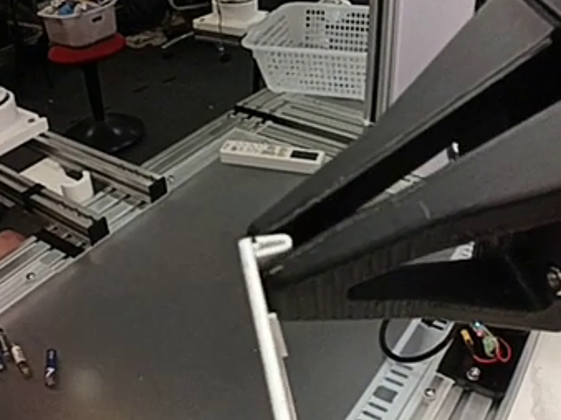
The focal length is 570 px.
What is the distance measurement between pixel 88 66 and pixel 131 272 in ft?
6.295

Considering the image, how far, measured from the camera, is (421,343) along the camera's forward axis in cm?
54.2

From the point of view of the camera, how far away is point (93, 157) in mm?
805

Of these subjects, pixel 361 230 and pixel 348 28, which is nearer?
pixel 361 230

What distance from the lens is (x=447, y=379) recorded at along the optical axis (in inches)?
19.78

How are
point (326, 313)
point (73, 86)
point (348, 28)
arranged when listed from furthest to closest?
point (73, 86) > point (348, 28) > point (326, 313)

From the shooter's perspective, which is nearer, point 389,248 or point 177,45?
point 389,248

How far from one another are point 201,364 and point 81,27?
1.954 m

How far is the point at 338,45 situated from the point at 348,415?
784 mm

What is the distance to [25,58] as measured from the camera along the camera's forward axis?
2.881 m

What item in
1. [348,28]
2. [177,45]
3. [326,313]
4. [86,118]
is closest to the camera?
[326,313]

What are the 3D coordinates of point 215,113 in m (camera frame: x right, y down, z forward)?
(-0.293, -0.437, 2.549)

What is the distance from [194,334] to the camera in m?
0.556

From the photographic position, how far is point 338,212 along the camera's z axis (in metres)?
0.110

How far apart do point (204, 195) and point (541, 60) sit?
673mm

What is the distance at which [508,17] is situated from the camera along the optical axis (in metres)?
0.108

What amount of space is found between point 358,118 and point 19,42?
2.577m

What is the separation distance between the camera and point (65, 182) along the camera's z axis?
2.498 ft

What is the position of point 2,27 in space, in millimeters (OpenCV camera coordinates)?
(-1550, -995, 2797)

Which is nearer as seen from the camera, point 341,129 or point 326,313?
point 326,313

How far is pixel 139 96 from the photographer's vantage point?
8.894 feet

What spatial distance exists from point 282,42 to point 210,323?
0.674 meters

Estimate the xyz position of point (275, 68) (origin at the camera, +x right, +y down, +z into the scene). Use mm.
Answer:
(-9, -255, 1010)
